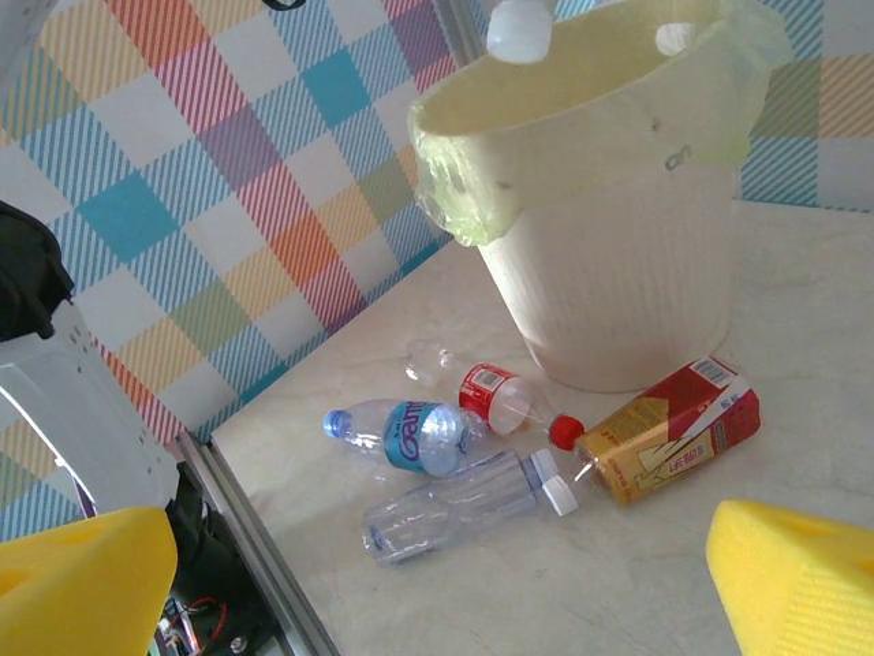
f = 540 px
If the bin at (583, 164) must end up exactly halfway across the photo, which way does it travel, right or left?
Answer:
left
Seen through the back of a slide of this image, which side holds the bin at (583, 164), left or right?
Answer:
left
